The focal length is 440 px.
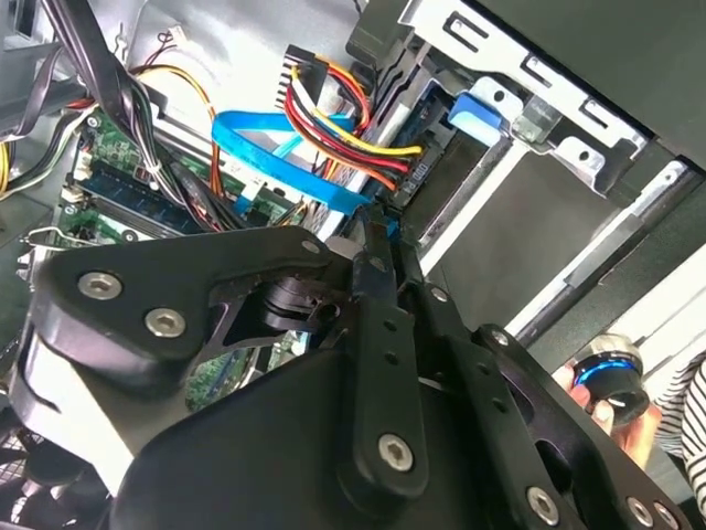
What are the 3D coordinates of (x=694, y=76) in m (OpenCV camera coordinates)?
(0.091, -0.049, 0.115)

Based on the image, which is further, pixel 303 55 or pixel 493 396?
pixel 303 55

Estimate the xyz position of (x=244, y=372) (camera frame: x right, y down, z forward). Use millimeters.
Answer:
(-76, 78, 312)

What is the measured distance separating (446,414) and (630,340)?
15.29 inches

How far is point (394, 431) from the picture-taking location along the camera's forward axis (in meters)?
0.066

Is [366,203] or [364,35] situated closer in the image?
[364,35]

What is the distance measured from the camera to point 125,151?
0.954 ft

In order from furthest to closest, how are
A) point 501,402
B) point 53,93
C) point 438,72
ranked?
1. point 53,93
2. point 438,72
3. point 501,402

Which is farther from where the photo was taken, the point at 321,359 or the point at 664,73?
the point at 664,73

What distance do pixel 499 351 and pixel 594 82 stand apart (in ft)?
0.251

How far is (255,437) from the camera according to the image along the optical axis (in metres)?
0.063

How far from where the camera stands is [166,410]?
0.067 metres

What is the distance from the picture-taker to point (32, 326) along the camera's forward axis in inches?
2.61

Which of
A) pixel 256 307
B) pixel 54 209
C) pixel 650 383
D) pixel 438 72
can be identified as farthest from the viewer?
pixel 650 383

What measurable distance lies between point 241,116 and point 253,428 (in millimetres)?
138

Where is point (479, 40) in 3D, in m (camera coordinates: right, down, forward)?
(0.034, -0.059, 0.115)

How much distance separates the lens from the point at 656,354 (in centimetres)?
40.3

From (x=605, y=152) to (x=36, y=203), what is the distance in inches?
14.23

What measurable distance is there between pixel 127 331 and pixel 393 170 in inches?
4.10

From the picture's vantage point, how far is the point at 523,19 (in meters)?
0.109

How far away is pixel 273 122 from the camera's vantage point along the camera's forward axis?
18.2 cm

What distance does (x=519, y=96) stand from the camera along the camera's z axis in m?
0.135

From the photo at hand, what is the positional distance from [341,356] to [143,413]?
36mm
